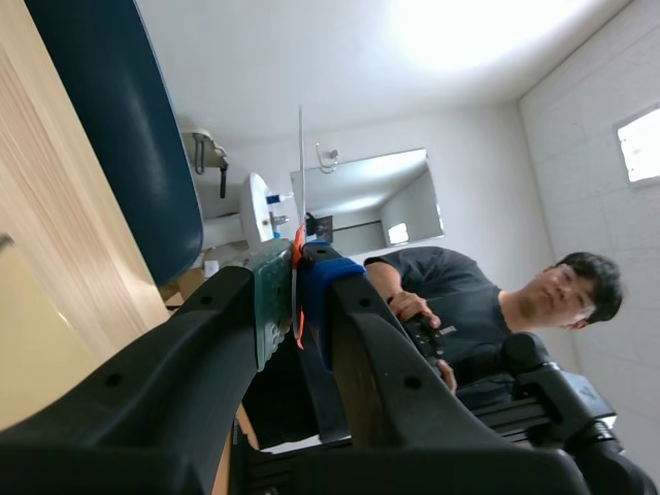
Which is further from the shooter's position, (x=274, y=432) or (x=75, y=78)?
(x=274, y=432)

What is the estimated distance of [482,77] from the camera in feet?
7.441

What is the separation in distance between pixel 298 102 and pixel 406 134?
827 millimetres

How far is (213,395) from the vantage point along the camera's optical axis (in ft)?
0.262

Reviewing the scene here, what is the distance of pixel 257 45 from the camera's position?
1.598 m

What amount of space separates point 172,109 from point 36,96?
193mm

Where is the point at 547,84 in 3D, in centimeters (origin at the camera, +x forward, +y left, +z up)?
(239.2, -126.5, 96.7)

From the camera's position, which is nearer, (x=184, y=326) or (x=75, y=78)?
(x=184, y=326)

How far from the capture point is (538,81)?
245.3cm

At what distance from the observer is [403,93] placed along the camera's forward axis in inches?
89.64

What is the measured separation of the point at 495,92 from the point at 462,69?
489mm

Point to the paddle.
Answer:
(300, 166)

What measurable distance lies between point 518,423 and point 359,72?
1691 mm

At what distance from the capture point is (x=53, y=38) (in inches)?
16.63

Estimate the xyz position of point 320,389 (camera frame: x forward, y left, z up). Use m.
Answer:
(0.954, 0.038, -0.342)

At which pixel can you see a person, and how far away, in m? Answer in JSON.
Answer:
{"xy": [485, 310], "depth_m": 1.055}

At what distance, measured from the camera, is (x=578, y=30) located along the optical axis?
6.366ft

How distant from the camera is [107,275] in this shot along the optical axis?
43.8 cm
